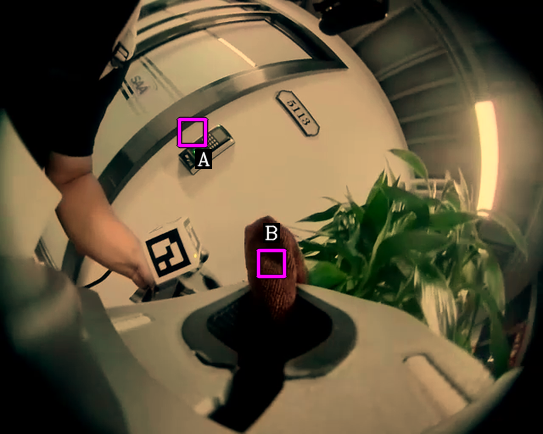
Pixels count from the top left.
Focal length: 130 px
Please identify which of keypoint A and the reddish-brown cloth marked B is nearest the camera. The reddish-brown cloth marked B.
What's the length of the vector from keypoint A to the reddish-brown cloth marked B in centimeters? About 52.5 cm.
